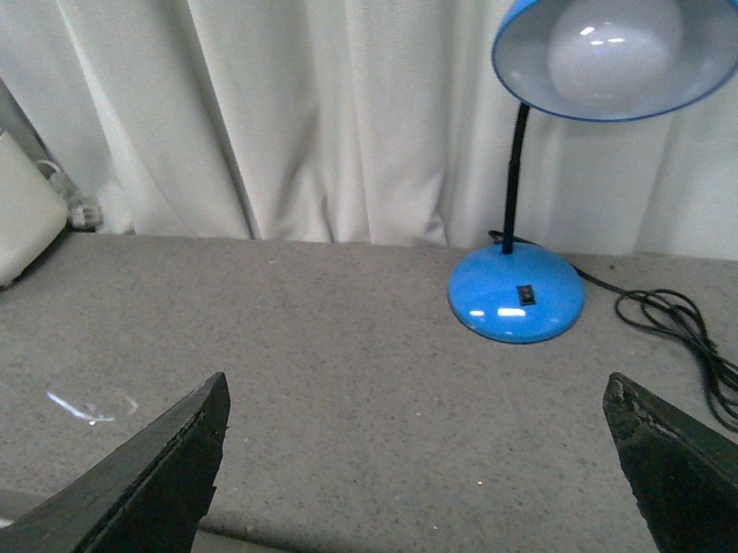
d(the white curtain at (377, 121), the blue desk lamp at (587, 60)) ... 0.26 m
